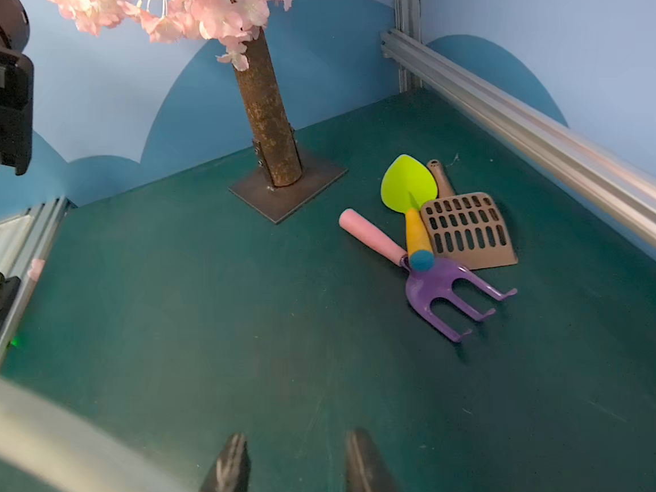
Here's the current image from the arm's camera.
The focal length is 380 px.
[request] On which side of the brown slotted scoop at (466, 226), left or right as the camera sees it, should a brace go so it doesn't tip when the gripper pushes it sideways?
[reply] right
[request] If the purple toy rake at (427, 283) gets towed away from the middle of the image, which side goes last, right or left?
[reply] left
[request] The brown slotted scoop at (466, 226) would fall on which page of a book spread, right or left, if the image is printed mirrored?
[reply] left
